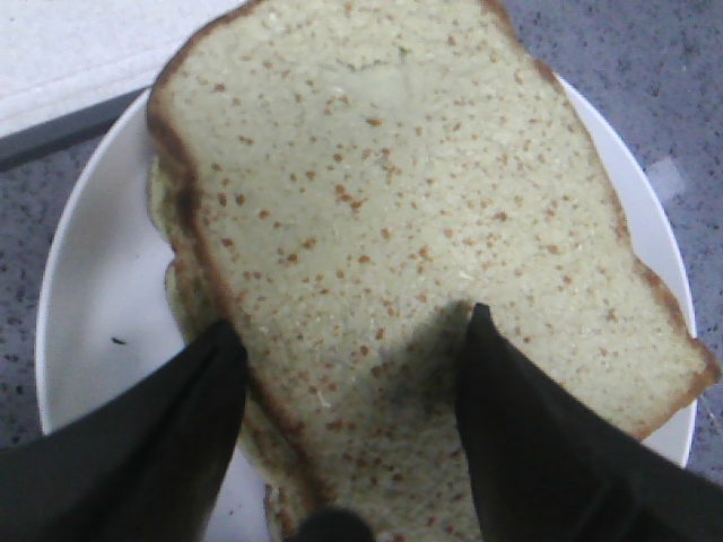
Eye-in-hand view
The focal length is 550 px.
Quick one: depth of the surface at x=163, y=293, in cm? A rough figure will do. Somewhere near 14 cm.
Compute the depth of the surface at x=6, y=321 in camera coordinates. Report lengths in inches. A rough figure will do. Close to 5 in.
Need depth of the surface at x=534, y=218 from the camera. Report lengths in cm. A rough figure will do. The camera is 14 cm from the surface at x=534, y=218.
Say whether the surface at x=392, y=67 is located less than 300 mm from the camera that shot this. Yes
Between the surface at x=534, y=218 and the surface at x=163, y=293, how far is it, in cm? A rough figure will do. roughly 10 cm
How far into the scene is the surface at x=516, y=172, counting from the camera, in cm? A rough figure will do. About 14 cm from the camera.
